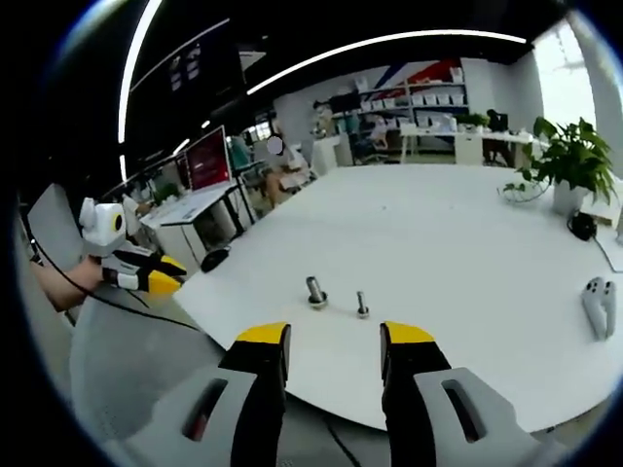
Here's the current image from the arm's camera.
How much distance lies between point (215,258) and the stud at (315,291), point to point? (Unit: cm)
~42.4 centimetres
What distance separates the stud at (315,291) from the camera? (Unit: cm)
~35.2 centimetres
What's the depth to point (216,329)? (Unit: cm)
~36.1 centimetres
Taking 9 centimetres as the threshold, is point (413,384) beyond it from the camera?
No
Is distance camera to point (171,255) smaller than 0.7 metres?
No
